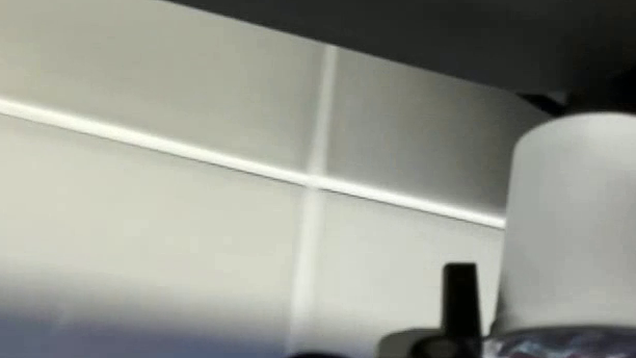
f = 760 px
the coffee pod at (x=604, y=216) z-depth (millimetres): 144
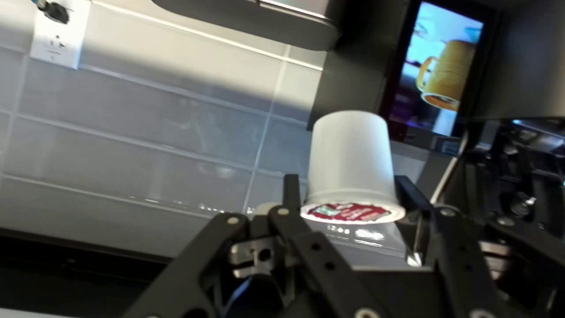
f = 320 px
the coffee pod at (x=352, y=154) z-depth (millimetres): 156
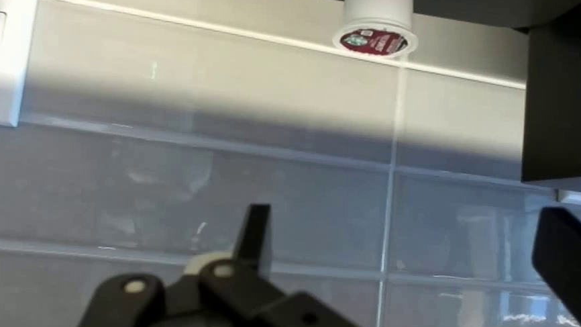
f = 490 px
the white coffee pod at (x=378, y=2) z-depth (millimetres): 274
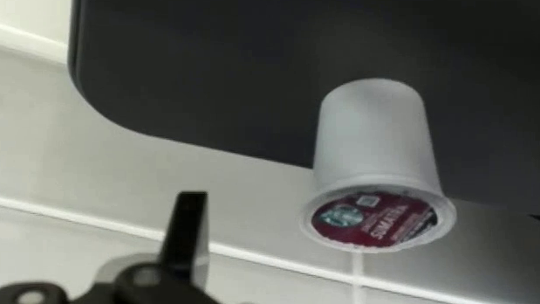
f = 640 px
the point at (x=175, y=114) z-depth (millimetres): 249
